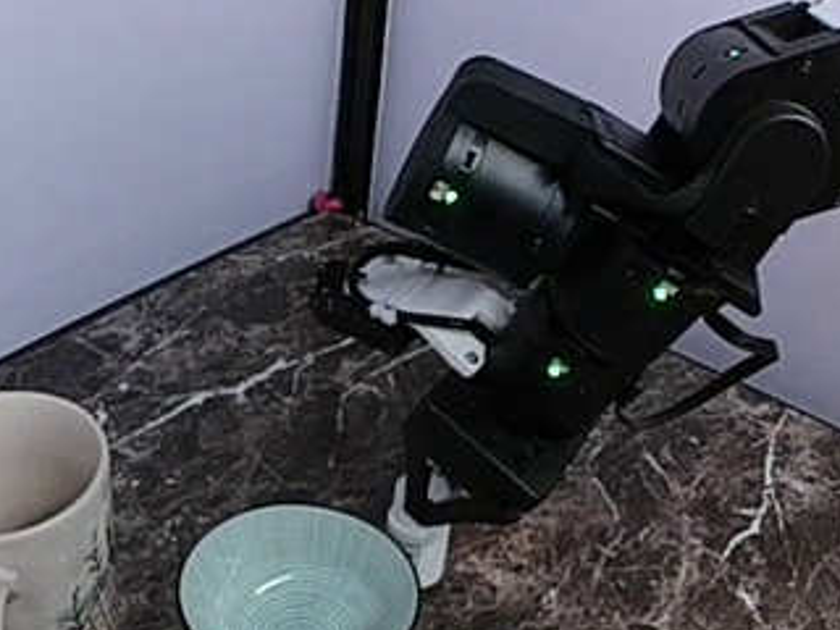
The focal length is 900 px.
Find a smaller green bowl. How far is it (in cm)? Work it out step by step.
Location: (297, 597)
Opposite edges: (179, 605), (418, 605)
Size in the image = 418 - 179 = 239 px
Real size ≈ 11.0 cm
Distance = focal length · real size / size in the image = 900 · 11.0 / 239 = 41.4 cm
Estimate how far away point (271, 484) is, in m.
0.550
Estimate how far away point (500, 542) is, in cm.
52.1
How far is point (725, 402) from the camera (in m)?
0.654
